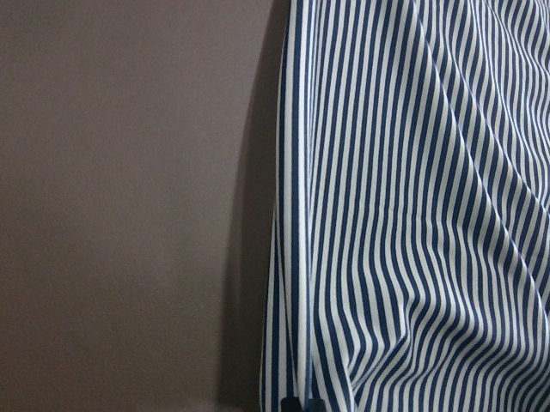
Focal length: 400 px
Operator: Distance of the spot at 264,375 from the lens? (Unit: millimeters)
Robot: 171 mm from the camera.
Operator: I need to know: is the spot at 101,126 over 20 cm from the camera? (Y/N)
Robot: N
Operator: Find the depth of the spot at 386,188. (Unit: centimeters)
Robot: I'd estimate 21.8 cm.
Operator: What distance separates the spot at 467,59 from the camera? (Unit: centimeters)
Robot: Approximately 24.8 cm.
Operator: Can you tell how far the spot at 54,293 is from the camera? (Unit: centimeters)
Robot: It's roughly 14.9 cm from the lens.
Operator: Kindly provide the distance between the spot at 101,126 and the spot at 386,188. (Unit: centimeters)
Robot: Estimated: 14.4 cm.
